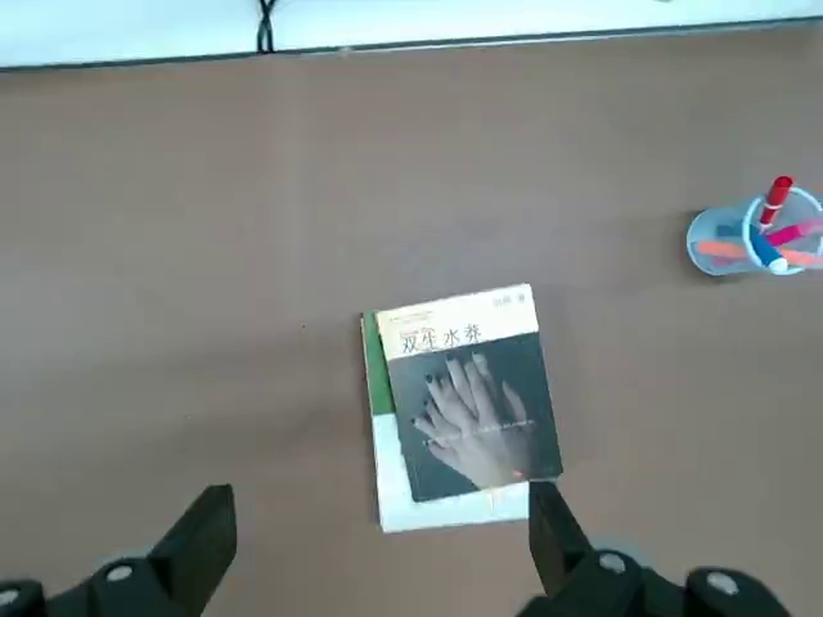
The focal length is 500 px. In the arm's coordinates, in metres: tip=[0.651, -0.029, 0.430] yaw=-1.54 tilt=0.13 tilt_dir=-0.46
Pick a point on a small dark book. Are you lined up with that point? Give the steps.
Small dark book: at (468, 397)
Where the gripper would land: (385, 361)
Error right in the picture ≈ 0.088 m
Error up in the picture ≈ -0.040 m
Picture right, in the arm's axes = (cos(yaw), sin(yaw)) = (cos(-1.54), sin(-1.54)) = (0.031, -1.000)
Picture up, in the arm's axes = (-sin(yaw), cos(yaw)) = (1.000, 0.031)
Move = error right × picture right + error up × picture up = 0.088 × (0.031, -1.000) + (-0.040) × (1.000, 0.031) = (-0.037, -0.089) m
Target = tip + move = (0.651, -0.029) + (-0.037, -0.089) = (0.614, -0.118) m
Length of the move = √((-0.037)² + (-0.089)²) = 0.096 m
Lined up (within 0.02 m)? 0.096 ≥ 0.02, so no
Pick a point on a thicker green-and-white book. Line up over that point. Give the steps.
Thicker green-and-white book: at (381, 432)
Where the gripper would land: (385, 361)
Error right in the picture ≈ -0.004 m
Error up in the picture ≈ -0.079 m
Picture right, in the arm's axes = (cos(yaw), sin(yaw)) = (cos(-1.54), sin(-1.54)) = (0.031, -1.000)
Picture up, in the arm's axes = (-sin(yaw), cos(yaw)) = (1.000, 0.031)
Move = error right × picture right + error up × picture up = -0.004 × (0.031, -1.000) + (-0.079) × (1.000, 0.031) = (-0.079, 0.002) m
Target = tip + move = (0.651, -0.029) + (-0.079, 0.002) = (0.572, -0.027) m
Length of the move = √((-0.079)² + 0.002²) = 0.079 m
Lined up before the move (within 0.02 m)? 0.079 ≥ 0.02, so no
